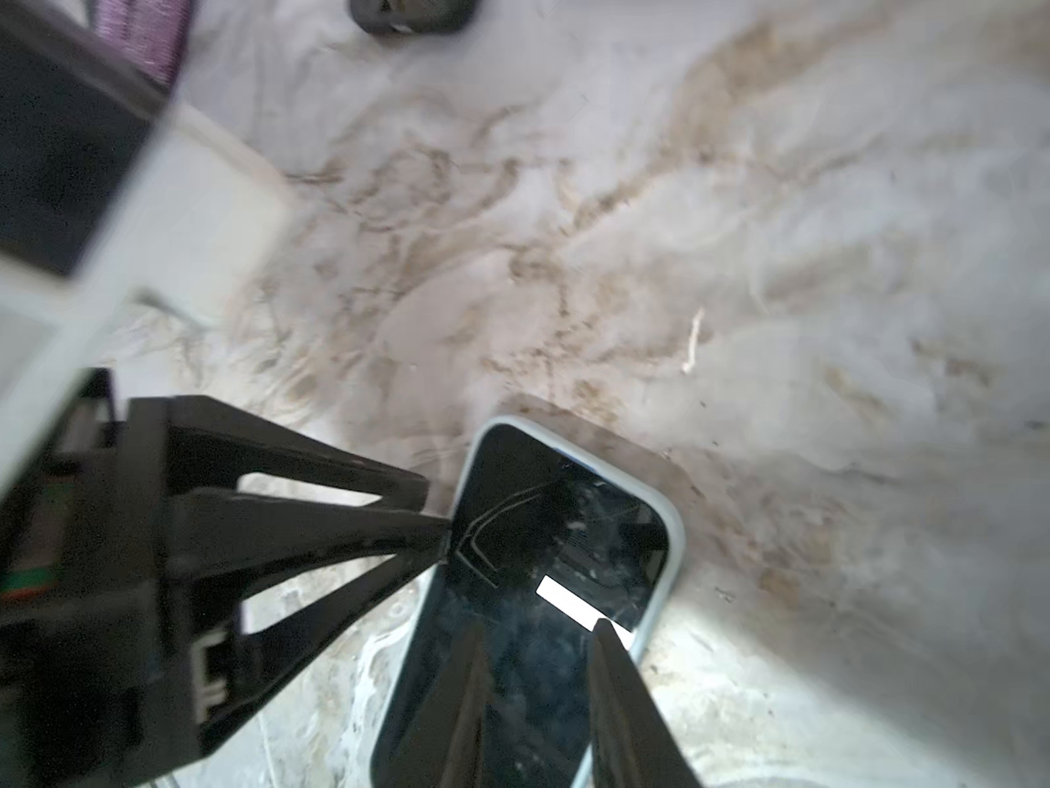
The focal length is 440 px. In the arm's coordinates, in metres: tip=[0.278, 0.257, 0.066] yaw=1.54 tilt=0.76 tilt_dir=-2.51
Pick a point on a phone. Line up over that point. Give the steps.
Phone: pixel (566, 537)
Where the gripper would land: (602, 589)
Offset right in the image ≈ -0.010 m
Offset up in the image ≈ 0.013 m
Image right, in the arm's axes = (cos(yaw), sin(yaw)) = (cos(1.54), sin(1.54)) = (0.031, 1.000)
Image up, in the arm's axes = (-sin(yaw), cos(yaw)) = (-1.000, 0.031)
Move = offset right × image right + offset up × image up = -0.010 × (0.031, 1.000) + 0.013 × (-1.000, 0.031) = (-0.013, -0.010) m
New position = tip + move = (0.278, 0.257) + (-0.013, -0.010) = (0.265, 0.247) m
Distance to move = √((-0.013)² + (-0.010)²) = 0.016 m
Already lined up (within 0.02 m)? 0.016 < 0.02, so yes
